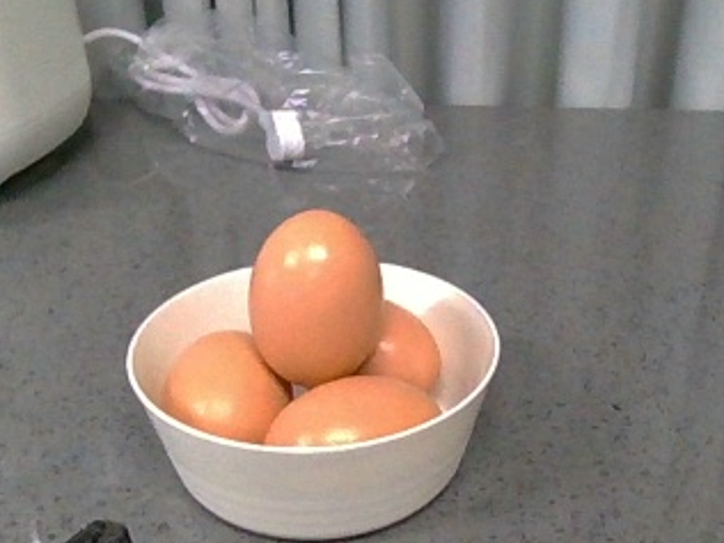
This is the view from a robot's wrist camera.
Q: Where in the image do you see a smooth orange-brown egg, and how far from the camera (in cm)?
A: 317,298, 27.7 cm
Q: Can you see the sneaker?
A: Nope.
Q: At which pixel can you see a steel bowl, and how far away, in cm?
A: Not visible.
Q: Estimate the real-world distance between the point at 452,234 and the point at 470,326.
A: 18.2 cm.
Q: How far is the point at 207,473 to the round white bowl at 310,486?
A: 3.3 cm.
